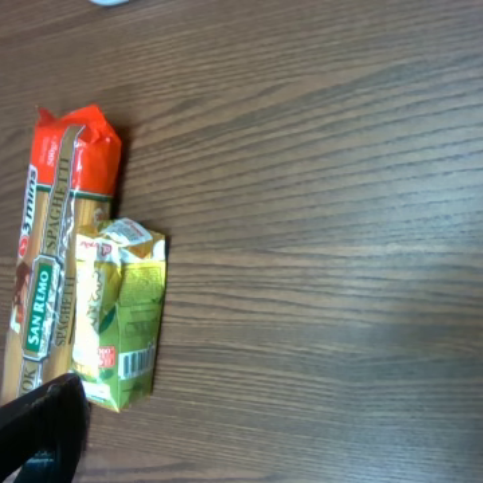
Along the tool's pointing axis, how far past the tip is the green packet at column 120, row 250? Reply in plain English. Around 21.2cm to go.
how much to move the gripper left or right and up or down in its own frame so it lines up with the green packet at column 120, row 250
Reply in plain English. It's 13.0cm to the left and 6.8cm down in the gripper's frame.
